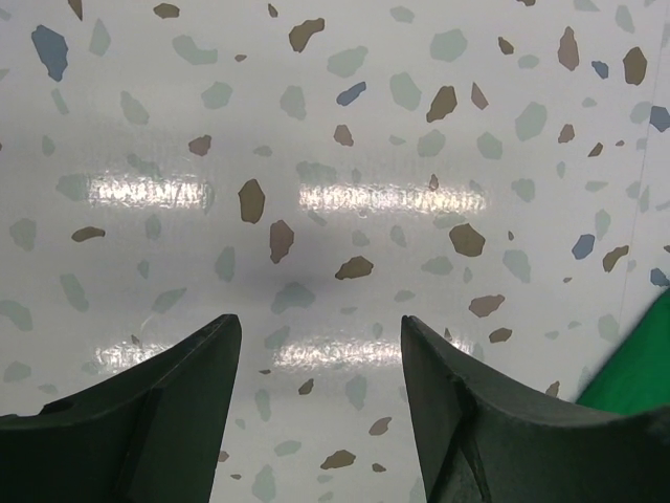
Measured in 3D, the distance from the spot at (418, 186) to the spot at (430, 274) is 47 mm.
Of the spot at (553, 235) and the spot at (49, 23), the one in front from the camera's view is the spot at (49, 23).
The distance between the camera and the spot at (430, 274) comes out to 216 mm.
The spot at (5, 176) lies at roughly 176 mm from the camera.
